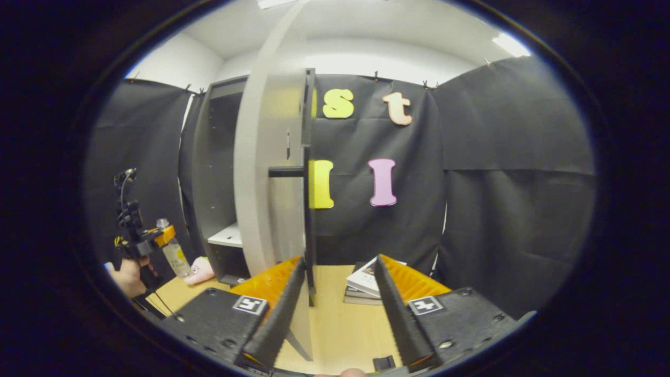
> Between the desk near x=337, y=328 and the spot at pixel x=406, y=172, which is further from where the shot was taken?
The spot at pixel x=406, y=172, by depth.
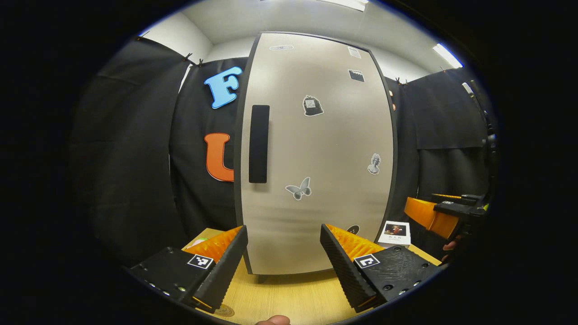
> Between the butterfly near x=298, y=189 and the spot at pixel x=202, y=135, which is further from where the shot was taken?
The spot at pixel x=202, y=135, by depth.
